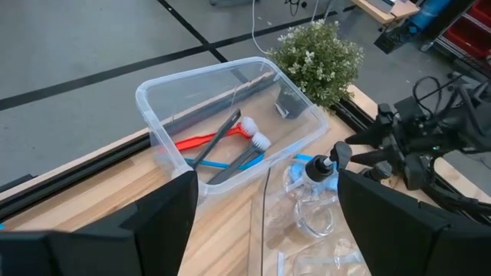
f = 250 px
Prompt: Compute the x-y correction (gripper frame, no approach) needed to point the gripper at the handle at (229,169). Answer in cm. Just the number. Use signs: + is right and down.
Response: [-4.5, 14.8]

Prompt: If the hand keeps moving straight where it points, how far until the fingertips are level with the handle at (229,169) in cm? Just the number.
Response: 31.0

